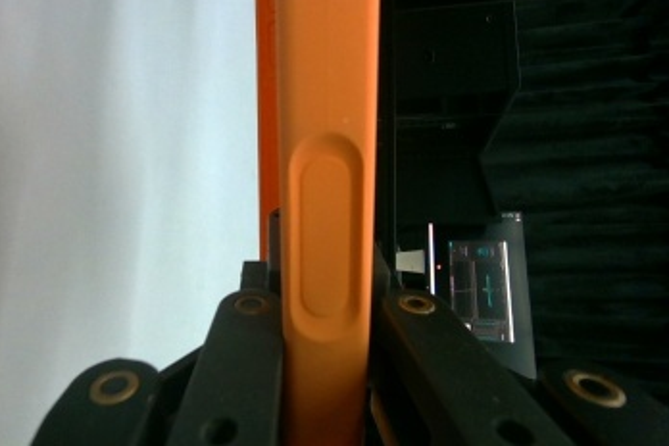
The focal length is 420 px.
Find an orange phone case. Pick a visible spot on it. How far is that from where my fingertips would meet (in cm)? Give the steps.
Where the fingertips would meet: at (308, 239), depth: about 11.2 cm
Orange phone case: at (325, 12), depth: about 5.0 cm
Ahead = object depth - fingertip depth = 5.0 - 11.2 = -6.2 cm
Right of the fingertips: about -0.3 cm
Down from the fingertips: about -3.1 cm
Straight-line distance = sqrt(ahead^2 + right^2 + down^2) = sqrt((-6.2)^2 + (-0.3)^2 + (-3.1)^2) = 6.9 cm
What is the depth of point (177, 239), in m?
0.221
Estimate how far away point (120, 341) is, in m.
0.173
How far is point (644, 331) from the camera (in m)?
1.755
